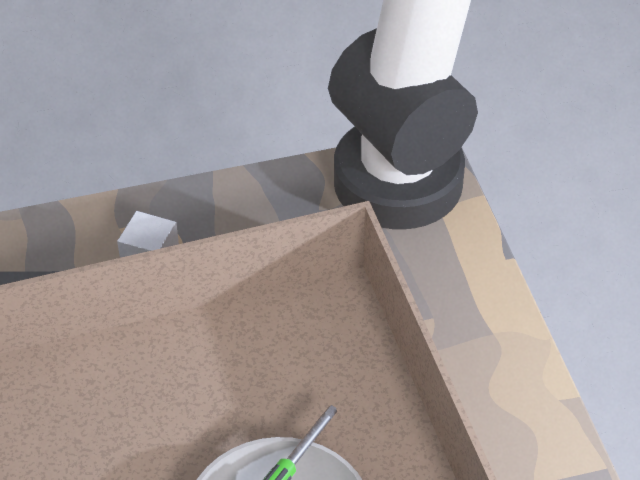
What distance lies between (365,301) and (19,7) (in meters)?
1.62

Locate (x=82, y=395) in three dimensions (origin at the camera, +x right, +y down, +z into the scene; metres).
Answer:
(-0.180, 0.118, 1.110)

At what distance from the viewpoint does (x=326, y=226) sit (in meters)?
1.15

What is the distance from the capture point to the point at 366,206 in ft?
3.75

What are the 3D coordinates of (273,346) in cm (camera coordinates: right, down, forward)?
(-3.6, 8.3, 114.1)

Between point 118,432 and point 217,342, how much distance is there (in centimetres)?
10.9

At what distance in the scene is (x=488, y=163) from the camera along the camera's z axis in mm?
2342

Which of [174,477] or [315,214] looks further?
[315,214]

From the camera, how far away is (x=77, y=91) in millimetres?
2463

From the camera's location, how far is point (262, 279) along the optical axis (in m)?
1.17

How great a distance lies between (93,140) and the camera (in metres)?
2.38

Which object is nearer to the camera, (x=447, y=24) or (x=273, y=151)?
(x=447, y=24)

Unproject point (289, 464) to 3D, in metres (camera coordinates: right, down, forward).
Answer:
(-0.021, 0.155, 1.014)

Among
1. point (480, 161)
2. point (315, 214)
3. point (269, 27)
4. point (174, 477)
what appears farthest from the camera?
point (269, 27)

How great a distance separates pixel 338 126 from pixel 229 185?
1153mm

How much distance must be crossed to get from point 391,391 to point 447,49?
26.5 centimetres

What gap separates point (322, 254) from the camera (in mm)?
1168

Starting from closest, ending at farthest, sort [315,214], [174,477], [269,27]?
[174,477] < [315,214] < [269,27]

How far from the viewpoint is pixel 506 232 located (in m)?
2.24

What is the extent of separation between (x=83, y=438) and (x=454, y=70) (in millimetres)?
1529

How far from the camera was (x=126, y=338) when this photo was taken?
114.7 cm

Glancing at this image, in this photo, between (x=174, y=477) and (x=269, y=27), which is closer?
(x=174, y=477)

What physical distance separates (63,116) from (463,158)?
4.301ft
